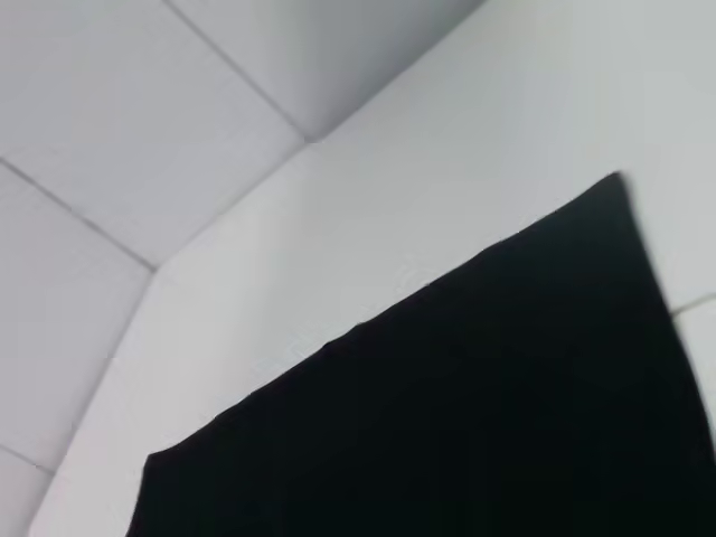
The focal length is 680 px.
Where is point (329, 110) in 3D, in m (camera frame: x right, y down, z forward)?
(-0.050, -0.227, 0.964)

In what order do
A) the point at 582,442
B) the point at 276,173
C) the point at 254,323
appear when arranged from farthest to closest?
the point at 276,173
the point at 254,323
the point at 582,442

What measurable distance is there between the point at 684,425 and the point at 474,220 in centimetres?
26.6

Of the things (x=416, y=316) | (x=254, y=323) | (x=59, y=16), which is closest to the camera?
(x=416, y=316)

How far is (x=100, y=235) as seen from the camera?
1.148 metres

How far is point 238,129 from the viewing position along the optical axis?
1.005 meters

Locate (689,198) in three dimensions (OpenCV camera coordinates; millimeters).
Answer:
(183, -40, 386)

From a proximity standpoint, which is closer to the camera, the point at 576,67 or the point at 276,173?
the point at 576,67

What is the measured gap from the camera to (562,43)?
61.7cm

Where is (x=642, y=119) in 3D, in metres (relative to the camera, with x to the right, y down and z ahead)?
(0.188, -0.102, 0.462)

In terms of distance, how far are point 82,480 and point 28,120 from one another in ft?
1.756

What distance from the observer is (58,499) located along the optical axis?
2.784 ft

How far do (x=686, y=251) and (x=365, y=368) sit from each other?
24.0 centimetres

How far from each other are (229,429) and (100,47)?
593 mm

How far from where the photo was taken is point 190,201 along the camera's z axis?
1.103 m

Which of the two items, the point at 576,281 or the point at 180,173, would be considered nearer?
the point at 576,281

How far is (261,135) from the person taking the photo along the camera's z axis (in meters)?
1.011

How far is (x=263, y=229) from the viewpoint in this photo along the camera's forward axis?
0.926 meters

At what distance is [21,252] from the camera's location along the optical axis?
3.374ft

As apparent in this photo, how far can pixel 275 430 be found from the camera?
552 mm

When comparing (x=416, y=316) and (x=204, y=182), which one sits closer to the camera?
(x=416, y=316)

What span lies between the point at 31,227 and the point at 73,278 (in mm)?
98

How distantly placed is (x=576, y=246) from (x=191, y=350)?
1.800 ft
